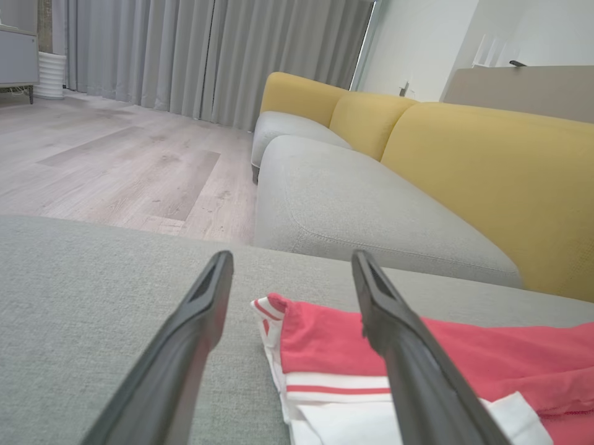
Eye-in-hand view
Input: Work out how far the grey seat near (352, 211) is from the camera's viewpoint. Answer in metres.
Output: 0.638 metres
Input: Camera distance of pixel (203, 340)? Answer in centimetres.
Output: 7.3 centimetres
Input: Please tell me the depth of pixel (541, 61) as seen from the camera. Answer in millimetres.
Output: 1444 millimetres
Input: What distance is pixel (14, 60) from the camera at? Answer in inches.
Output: 75.4 inches
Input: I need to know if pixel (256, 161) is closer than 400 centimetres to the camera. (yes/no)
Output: Yes
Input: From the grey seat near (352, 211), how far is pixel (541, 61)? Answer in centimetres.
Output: 152.1 centimetres
